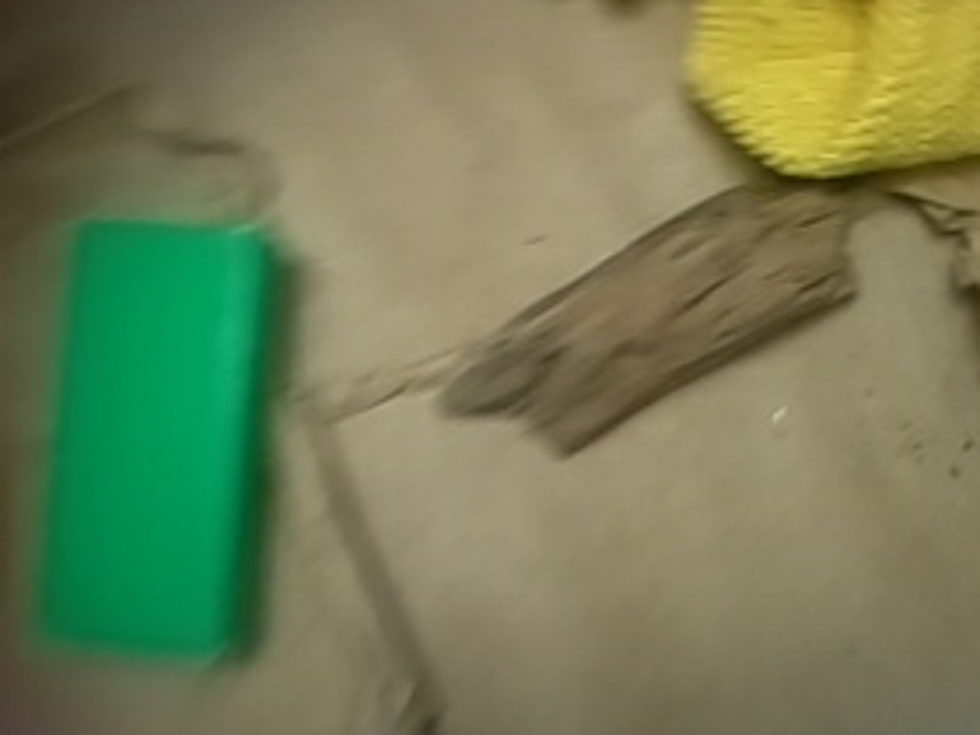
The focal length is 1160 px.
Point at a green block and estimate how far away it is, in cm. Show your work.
Pixel: (169, 306)
Opposite edges: (142, 653), (170, 227)
Size in the image = sqrt((170 - 142)^2 + (653 - 227)^2) = 427 px
Physical size: about 6.0 cm
Depth = focal length * physical size / size in the image = 1160 * 6.0 / 427 = 16.3 cm
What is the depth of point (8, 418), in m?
0.175
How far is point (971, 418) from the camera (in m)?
0.177
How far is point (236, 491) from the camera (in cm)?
16.2
